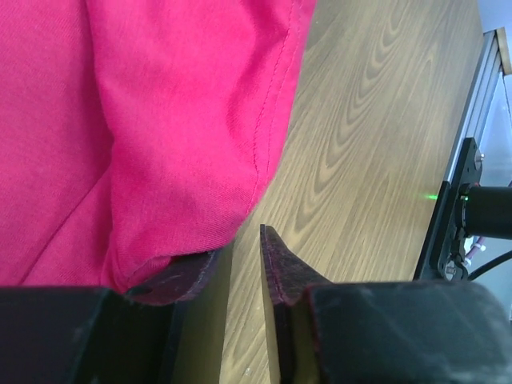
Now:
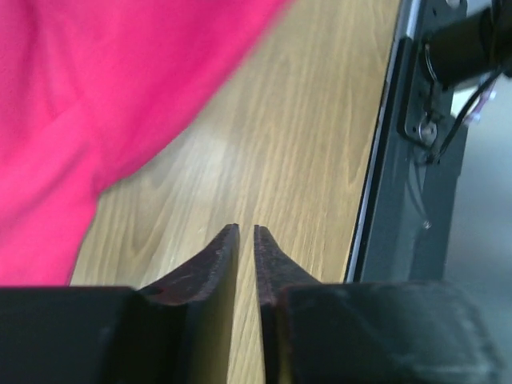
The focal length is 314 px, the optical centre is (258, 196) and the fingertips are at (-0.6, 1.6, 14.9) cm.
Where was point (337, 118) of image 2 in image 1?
[402, 241]
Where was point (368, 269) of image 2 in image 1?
out of view
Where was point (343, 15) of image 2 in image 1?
[423, 150]
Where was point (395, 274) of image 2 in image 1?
out of view
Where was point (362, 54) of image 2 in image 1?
[425, 188]
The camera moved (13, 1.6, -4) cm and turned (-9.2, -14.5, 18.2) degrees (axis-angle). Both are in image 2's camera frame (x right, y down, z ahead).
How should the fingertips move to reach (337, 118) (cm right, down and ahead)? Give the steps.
Match in image 1: (402, 241)
Lens distortion: small
With the camera's turn undone = (402, 241) rotated by (9.2, 14.5, -18.2) degrees = (513, 125)
Shift in x = 513 - 337 = 176 px
Pixels from centre = 513 - 258 = 255 px
Depth = (focal length · move right - pixels from centre · move ahead) / shift = (314 · 13 - 255 · (-4)) / 176 = (4082 - (-1020)) / 176 = 5102 / 176 = 29.0 cm
Right of the camera = (x - centre x) · depth / focal length = (337 - 258) · 29.0 / 314 = 7.3 cm
Down from the camera = (y - centre y) · depth / focal length = (118 - 196) · 29.0 / 314 = -7.2 cm
Offset = (right, down, depth) - fingertips = (7.3, -7.2, 29.0) - (-0.6, 1.6, 14.9) = (7.9, -8.8, 14.1) cm
Between the fingers? no
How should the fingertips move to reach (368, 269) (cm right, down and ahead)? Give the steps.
Match in image 1: out of view, so can't triangulate
Estimated depth ≈ 30.2 cm
Right of the camera = (x - centre x) · depth / focal length = (368 - 258) · 30.2 / 314 = 10.6 cm
Down from the camera = (y - centre y) · depth / focal length = (269 - 196) · 30.2 / 314 = 7.0 cm
Offset = (right, down, depth) - fingertips = (10.6, 7.0, 30.2) - (-0.6, 1.6, 14.9) = (11.2, 5.4, 15.3) cm
Between the fingers? no
